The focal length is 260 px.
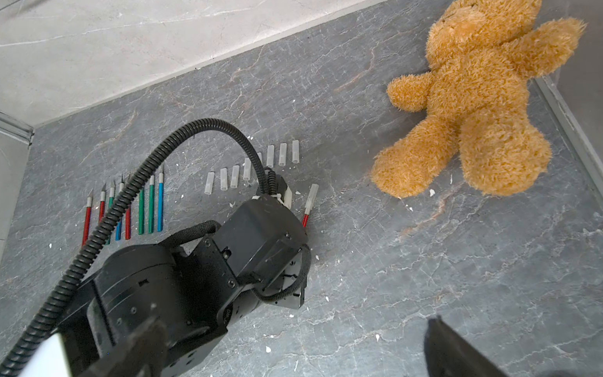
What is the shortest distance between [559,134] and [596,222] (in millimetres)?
116

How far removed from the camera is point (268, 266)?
7.52 inches

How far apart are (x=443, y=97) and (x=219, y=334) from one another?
0.38 metres

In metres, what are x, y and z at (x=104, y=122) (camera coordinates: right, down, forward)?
(-0.481, -0.151, 0.627)

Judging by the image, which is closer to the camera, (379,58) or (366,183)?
(366,183)

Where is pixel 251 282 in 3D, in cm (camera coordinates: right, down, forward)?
(-3.6, 6.2, 18.7)

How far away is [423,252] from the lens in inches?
14.66

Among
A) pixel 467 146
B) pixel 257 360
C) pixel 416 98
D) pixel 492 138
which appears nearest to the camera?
pixel 492 138

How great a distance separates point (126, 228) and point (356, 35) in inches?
22.70

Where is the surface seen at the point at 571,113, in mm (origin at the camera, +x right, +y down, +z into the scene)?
(417, -109, 408)

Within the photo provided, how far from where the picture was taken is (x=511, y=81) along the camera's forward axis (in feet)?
1.05

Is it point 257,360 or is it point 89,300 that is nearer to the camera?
point 89,300

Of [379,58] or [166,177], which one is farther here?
[166,177]

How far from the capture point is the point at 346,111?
18.49 inches

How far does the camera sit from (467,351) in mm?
77

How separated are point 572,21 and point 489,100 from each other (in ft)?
0.31

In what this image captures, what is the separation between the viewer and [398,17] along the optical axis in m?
0.50

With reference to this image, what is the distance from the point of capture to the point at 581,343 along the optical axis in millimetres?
307

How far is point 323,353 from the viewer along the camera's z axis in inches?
14.45

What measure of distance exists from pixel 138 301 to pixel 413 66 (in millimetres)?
501

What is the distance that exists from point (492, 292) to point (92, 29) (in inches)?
31.73

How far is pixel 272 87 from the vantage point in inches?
20.75

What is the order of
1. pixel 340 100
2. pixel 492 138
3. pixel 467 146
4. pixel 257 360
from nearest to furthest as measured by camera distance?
pixel 492 138 → pixel 467 146 → pixel 257 360 → pixel 340 100
